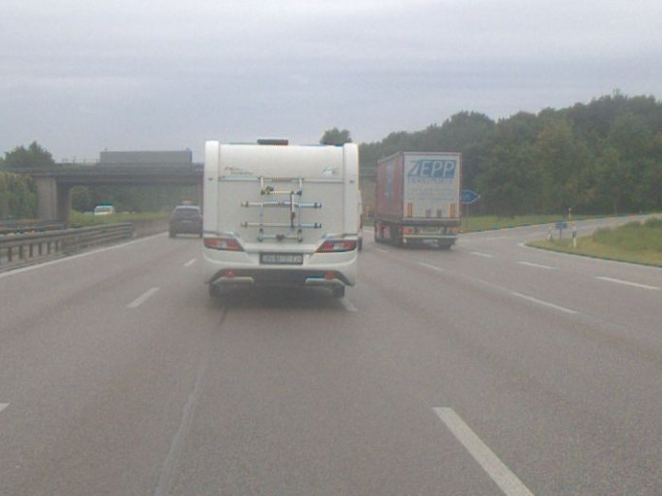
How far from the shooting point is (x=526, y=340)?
1884 cm

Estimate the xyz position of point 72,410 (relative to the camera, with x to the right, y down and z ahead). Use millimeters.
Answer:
(-1974, 1176, 11790)

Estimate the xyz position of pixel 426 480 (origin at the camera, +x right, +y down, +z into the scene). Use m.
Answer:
(0.55, 1.27, 8.91)

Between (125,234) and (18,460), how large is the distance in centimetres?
6604

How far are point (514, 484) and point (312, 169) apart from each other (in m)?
14.6

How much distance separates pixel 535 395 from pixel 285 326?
24.3 feet

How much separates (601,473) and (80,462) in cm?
310

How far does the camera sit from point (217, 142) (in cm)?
2318

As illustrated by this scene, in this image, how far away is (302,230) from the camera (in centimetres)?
2311

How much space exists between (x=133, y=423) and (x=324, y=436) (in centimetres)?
148

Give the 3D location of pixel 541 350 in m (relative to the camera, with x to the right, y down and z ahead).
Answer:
(2.36, 1.10, 17.39)

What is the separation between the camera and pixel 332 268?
23060mm

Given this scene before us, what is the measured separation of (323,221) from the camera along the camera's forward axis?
23.1m

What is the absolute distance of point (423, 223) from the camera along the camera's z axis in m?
65.1

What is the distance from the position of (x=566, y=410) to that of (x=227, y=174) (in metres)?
11.6

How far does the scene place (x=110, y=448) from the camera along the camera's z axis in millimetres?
9832

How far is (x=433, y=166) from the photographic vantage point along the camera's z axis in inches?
2551

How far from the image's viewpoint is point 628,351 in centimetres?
1737
